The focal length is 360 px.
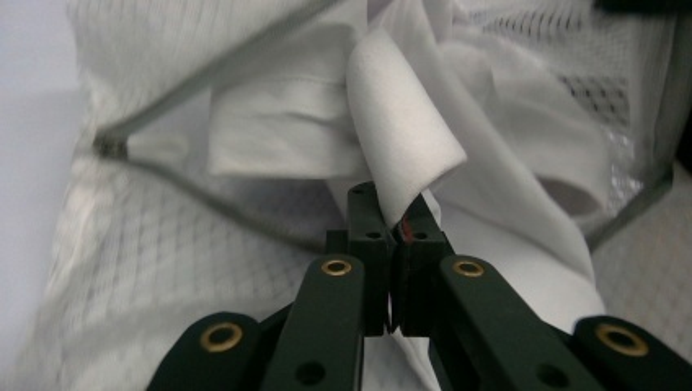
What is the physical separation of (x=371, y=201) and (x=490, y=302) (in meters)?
0.043

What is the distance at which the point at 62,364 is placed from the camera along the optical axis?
101 mm

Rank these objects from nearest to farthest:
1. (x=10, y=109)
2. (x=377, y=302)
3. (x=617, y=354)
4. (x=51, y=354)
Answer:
(x=617, y=354)
(x=377, y=302)
(x=51, y=354)
(x=10, y=109)

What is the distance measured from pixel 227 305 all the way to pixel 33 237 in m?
0.077

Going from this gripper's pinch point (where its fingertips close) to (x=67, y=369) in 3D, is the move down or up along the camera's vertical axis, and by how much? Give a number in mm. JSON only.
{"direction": "down", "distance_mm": 42}

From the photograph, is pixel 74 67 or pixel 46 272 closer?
pixel 46 272

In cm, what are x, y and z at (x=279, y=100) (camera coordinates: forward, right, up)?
(10.8, -2.0, 2.9)

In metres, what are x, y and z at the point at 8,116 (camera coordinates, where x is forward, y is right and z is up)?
(0.156, -0.150, 0.035)

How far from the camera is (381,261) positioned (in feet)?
0.256

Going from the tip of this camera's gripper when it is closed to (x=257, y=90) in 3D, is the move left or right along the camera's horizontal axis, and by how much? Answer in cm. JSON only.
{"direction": "left", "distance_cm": 3.6}

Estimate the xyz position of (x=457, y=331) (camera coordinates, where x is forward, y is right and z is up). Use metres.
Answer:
(0.063, 0.020, -0.024)

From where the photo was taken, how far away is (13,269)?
0.364 ft

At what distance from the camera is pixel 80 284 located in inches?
4.59

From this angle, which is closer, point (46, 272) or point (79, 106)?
point (46, 272)

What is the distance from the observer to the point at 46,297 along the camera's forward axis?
108mm

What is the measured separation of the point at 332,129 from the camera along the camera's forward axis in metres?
0.112

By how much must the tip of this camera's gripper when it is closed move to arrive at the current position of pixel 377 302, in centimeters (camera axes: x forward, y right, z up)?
(-3.5, -0.3, -1.6)

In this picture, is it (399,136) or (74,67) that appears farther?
(74,67)

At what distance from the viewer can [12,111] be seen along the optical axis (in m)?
0.159

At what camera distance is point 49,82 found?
0.177 metres

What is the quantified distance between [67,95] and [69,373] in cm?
13.7

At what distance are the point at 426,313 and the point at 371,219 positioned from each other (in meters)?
0.025

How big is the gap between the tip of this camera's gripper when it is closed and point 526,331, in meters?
0.064

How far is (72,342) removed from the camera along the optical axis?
0.105 m

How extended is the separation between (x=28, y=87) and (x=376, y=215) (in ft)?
0.629

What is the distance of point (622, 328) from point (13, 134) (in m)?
0.213

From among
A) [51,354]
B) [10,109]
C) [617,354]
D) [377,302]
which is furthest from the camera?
[10,109]
